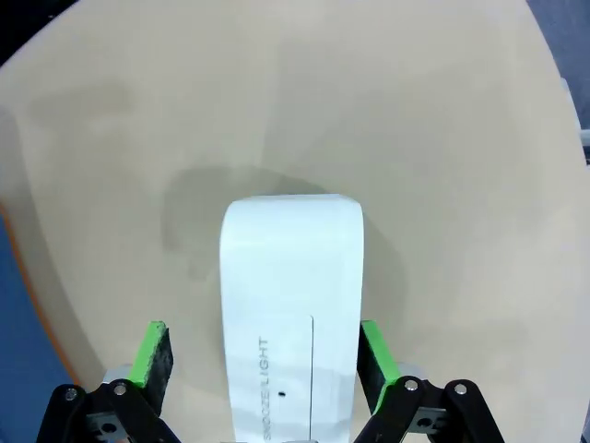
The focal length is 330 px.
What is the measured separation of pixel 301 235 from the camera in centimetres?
9.9

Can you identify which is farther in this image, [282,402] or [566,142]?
[566,142]

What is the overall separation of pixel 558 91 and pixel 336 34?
0.14 metres

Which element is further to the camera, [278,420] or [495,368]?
[495,368]

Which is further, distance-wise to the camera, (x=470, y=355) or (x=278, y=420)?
(x=470, y=355)

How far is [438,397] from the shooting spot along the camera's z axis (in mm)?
88

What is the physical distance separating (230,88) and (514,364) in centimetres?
25.0

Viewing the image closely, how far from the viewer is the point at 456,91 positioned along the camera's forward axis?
0.15 m

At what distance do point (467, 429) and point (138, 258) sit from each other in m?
0.18

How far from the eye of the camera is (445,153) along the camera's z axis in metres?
0.16

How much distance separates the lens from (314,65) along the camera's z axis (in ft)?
0.52

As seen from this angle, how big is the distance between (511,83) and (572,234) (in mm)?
106

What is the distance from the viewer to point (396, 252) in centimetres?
17.2

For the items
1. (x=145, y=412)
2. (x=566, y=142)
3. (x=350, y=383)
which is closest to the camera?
(x=145, y=412)

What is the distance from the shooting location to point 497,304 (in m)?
0.17

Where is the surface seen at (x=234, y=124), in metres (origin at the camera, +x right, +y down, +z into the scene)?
(-0.031, -0.053, 0.164)

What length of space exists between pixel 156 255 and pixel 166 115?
0.255 feet

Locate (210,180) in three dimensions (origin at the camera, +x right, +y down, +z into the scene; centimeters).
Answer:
(-4.4, -2.5, 16.9)

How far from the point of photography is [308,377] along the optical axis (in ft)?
0.35

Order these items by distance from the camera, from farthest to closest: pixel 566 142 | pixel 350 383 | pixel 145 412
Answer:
1. pixel 566 142
2. pixel 350 383
3. pixel 145 412

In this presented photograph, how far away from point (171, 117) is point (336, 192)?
97 mm

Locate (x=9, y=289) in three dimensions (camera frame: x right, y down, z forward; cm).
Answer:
(-19.6, 4.2, 16.5)

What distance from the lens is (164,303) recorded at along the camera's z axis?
183mm
